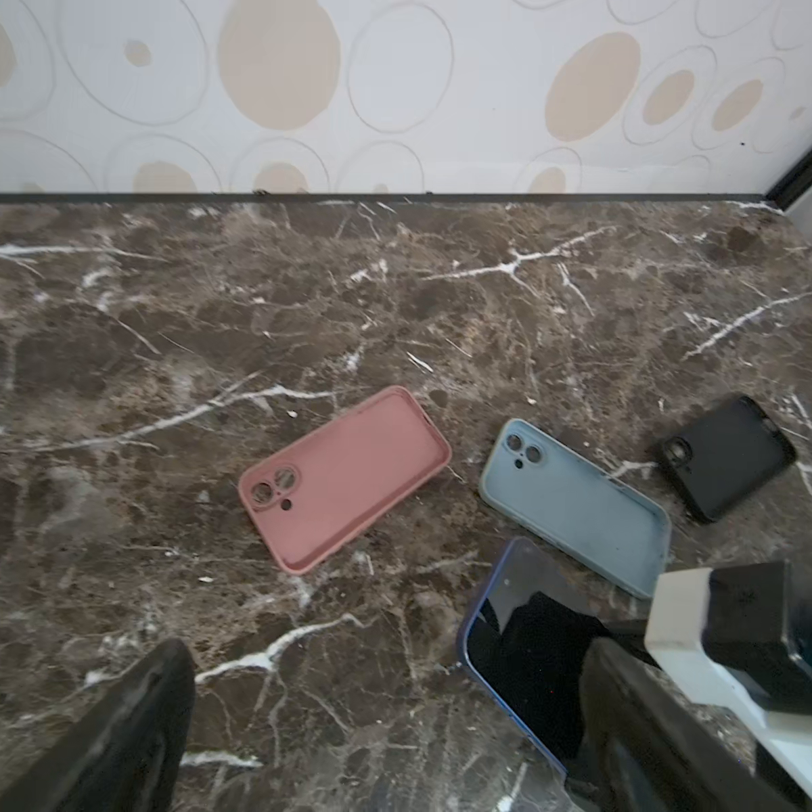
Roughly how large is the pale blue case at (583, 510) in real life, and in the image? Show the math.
Actual size ≈ 15.5 cm
Opposite edges: (491, 452), (665, 562)
Size in the image = √((665 − 491)² + (562 − 452)²) = 206 px
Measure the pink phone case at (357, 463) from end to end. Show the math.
Actual size ≈ 15.0 cm
Opposite edges: (260, 533), (426, 415)
Size in the image = √((426 − 260)² + (533 − 415)²) = 204 px
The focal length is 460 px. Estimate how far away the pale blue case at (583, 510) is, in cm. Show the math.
Depth = focal length × actual size / size in the image = 460 × 15.5 / 206 = 34.6 cm
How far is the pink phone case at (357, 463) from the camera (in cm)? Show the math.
Depth = focal length × actual size / size in the image = 460 × 15.0 / 204 = 33.8 cm
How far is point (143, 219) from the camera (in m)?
0.402
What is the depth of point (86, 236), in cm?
38.1
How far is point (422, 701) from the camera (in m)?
0.275
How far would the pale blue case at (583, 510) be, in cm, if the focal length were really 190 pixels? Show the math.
Depth = focal length × actual size / size in the image = 190 × 15.5 / 206 = 14.3 cm
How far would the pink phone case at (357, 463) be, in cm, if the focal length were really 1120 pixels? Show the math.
Depth = focal length × actual size / size in the image = 1120 × 15.0 / 204 = 82.4 cm
